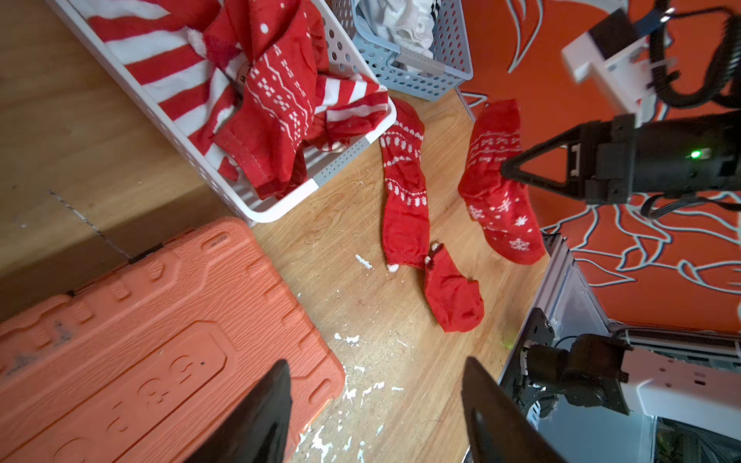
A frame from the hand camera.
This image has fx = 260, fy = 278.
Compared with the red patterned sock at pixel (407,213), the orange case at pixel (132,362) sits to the left in the photo.
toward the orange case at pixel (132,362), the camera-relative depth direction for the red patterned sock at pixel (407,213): closer
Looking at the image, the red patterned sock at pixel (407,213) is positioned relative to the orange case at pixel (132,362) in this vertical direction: up.
